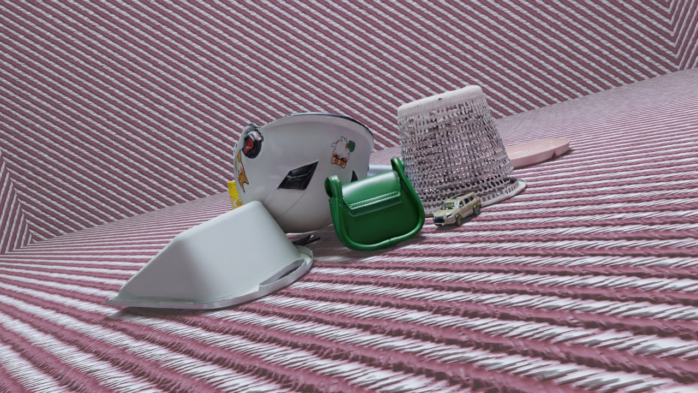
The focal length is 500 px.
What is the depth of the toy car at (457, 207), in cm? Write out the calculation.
Endpoints: (433, 222), (480, 199)
True span ≈ 7.8 cm
Apparent span = sqrt((480 - 433)^2 + (222 - 199)^2) = 52 px
Depth = focal length * true span / apparent span = 500 * 7.8 / 52 = 75.0 cm
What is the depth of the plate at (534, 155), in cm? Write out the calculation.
Endpoints: (508, 158), (569, 144)
True span ≈ 14.5 cm
Apparent span = sqrt((569 - 508)^2 + (158 - 144)^2) = 63 px
Depth = focal length * true span / apparent span = 500 * 14.5 / 63 = 115.1 cm
